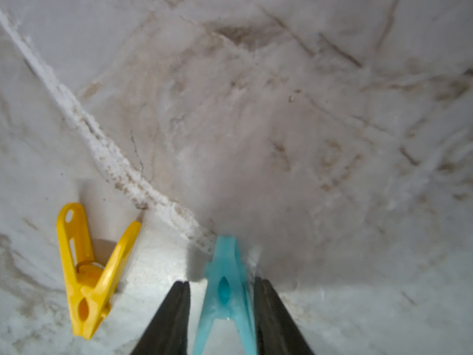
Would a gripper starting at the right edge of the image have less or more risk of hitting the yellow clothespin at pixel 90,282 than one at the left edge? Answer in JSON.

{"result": "less"}

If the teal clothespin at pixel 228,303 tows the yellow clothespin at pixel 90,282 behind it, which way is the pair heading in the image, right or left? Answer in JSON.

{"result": "right"}

